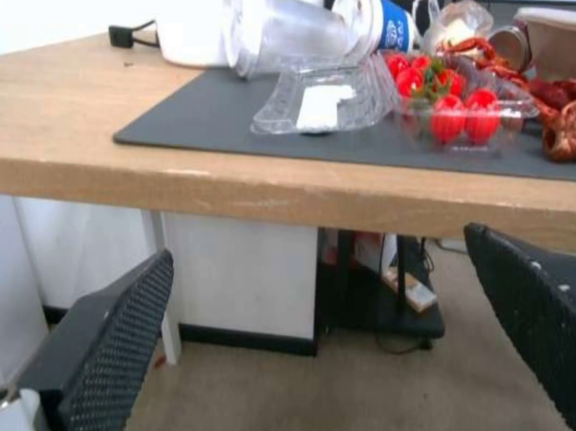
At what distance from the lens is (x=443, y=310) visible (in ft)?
4.284

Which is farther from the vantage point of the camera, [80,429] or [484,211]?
[484,211]

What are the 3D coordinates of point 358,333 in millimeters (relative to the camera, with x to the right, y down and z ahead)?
(245, 305, 1208)

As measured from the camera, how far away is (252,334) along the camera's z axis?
1.121 m

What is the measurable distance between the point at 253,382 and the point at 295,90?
0.825 meters

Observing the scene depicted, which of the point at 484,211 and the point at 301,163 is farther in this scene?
the point at 301,163

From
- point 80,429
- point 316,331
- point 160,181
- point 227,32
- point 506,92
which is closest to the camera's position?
point 80,429

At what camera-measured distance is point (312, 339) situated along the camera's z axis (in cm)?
110.9

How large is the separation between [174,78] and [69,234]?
829 millimetres

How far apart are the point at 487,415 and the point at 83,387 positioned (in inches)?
46.23

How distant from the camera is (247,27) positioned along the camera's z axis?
15.22 inches

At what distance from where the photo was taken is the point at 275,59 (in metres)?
0.421

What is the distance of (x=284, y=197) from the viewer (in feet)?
0.721

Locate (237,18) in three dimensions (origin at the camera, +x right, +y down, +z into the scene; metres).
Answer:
(-0.057, -0.169, 0.403)

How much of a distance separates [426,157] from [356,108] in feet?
0.261

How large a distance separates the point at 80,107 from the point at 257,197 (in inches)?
8.74

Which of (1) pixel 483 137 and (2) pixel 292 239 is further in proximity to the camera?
(2) pixel 292 239

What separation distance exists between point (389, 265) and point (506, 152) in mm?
1024

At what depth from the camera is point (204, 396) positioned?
3.303 feet

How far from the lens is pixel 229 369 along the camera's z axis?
3.536 feet

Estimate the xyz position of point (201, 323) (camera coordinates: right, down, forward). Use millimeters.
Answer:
(-273, 263, 1133)

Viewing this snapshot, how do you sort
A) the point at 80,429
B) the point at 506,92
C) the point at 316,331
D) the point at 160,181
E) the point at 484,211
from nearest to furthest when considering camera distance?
the point at 80,429 < the point at 484,211 < the point at 160,181 < the point at 506,92 < the point at 316,331

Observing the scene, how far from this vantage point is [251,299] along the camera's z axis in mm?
1080
